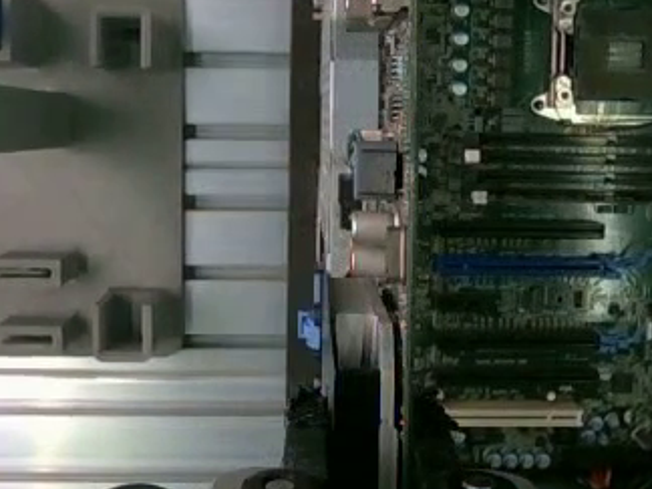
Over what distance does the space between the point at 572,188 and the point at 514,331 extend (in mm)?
85

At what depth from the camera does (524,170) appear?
1.401 feet

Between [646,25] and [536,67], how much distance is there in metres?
0.064

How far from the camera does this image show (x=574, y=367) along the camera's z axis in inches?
17.56

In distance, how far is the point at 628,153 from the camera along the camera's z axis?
0.428 meters

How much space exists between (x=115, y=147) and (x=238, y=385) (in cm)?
15.1

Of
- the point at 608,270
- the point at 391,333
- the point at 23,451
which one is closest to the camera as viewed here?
the point at 391,333

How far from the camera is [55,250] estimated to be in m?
0.444

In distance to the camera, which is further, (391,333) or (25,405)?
(25,405)

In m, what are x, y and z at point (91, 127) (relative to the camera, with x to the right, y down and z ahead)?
(-0.129, -0.065, 0.433)

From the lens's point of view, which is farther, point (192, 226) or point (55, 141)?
point (192, 226)

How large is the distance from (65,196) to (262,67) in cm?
13.1

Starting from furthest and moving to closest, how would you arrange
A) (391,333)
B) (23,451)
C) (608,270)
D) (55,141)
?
(23,451) → (608,270) → (55,141) → (391,333)

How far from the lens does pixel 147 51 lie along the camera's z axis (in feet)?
1.279

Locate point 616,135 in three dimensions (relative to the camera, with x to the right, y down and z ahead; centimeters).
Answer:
(15.8, -5.9, 42.6)

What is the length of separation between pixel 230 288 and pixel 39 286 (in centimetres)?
10.3

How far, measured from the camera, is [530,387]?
17.62 inches

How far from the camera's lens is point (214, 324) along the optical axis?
0.457m

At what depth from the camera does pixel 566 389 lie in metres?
0.448

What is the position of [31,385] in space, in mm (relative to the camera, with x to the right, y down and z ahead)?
(-168, 80, 458)

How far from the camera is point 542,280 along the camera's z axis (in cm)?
43.9

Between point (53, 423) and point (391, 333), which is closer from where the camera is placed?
point (391, 333)

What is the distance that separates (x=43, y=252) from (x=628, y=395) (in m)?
0.336
